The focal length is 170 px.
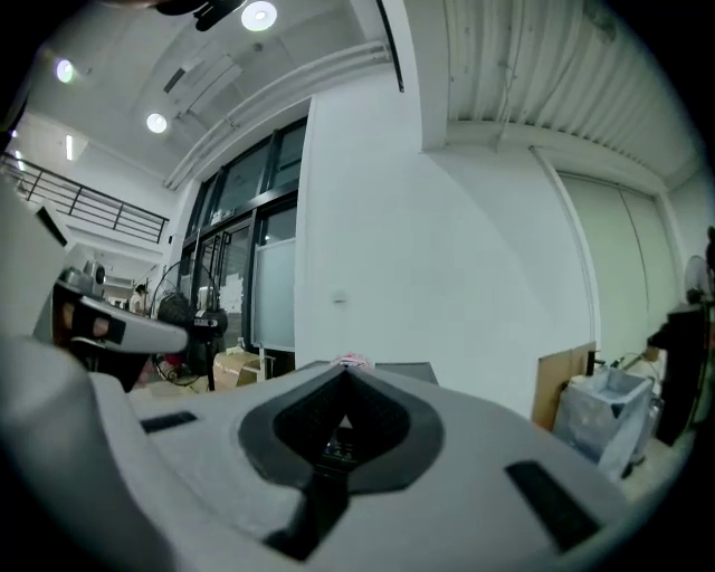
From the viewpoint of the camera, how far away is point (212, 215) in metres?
2.721

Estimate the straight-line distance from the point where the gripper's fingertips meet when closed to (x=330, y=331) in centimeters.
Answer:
110.6

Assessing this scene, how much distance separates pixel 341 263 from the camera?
3.969ft

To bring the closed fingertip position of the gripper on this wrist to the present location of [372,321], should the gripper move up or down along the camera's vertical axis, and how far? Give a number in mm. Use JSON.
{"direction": "down", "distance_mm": 184}

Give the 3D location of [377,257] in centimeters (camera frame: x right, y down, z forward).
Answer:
(18.0, -18.7, 112.8)

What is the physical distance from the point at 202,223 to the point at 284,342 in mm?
3071

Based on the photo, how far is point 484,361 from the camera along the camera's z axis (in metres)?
0.803

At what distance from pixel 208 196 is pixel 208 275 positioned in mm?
2249

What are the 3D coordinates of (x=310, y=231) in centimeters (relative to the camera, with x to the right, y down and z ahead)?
(-33.4, -43.9, 133.7)

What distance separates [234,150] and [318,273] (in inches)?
147.09

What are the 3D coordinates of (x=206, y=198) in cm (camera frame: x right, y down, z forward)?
(-338.0, -203.3, 297.0)

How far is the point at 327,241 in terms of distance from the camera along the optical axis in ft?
4.170

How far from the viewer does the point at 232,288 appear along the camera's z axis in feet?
6.750

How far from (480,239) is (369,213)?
0.791m

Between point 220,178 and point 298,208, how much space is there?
3.205 meters

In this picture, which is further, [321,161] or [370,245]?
[321,161]

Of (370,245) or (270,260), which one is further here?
(270,260)

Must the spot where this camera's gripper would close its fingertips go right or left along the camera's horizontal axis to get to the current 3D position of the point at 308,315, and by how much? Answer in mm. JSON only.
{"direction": "left", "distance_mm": 306}

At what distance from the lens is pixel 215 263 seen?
227.9 centimetres

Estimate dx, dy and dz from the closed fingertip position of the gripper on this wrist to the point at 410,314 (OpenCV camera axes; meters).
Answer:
(0.379, 0.131, 0.896)

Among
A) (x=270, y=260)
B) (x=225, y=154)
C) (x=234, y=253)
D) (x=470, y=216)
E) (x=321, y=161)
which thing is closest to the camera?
(x=470, y=216)

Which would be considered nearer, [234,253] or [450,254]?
[450,254]

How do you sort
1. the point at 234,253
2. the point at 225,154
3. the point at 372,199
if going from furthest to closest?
the point at 225,154 → the point at 234,253 → the point at 372,199

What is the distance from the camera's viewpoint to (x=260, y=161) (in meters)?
2.397

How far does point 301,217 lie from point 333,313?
875 millimetres

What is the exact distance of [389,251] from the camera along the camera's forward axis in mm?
1105

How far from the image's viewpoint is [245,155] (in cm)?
271.9
